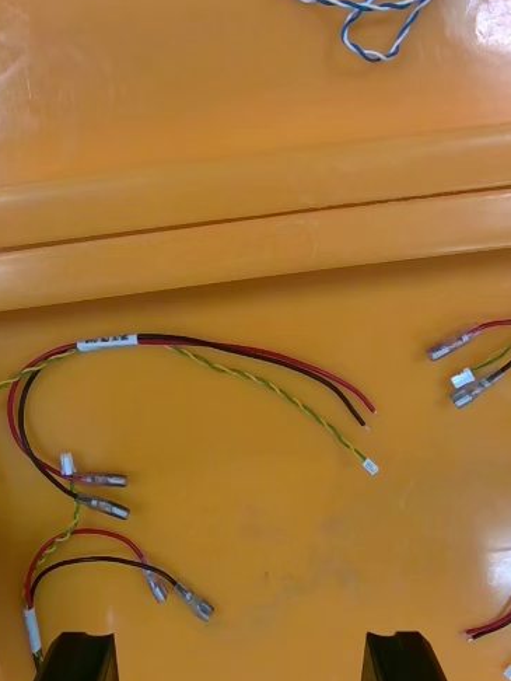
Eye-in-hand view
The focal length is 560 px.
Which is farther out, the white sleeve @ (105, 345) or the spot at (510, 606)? The spot at (510, 606)
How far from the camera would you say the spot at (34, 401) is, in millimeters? ~219 mm
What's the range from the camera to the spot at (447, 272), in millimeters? ~214 mm
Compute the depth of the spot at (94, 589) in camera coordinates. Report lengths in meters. ~0.238 m
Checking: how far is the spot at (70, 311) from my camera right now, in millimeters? ~212 mm
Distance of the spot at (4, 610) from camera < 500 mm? Yes
